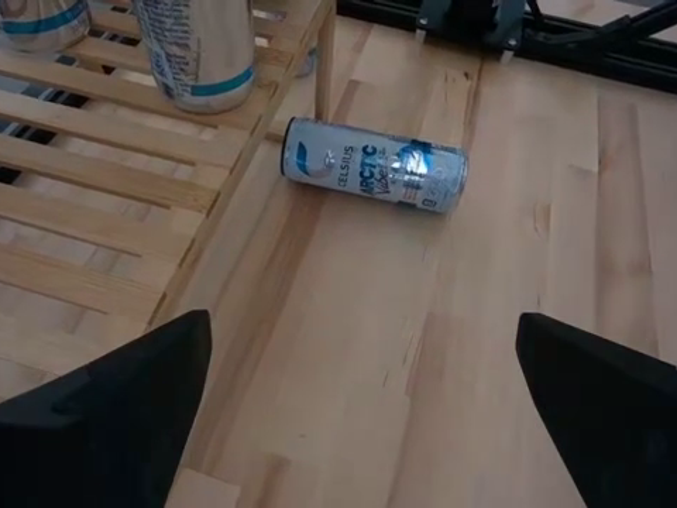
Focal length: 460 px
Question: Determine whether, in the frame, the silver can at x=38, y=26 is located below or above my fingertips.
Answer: Above.

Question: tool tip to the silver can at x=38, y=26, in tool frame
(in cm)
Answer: 16.3 cm to the left, 8.8 cm up and 16.3 cm forward.

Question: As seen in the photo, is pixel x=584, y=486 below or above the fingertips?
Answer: Below.

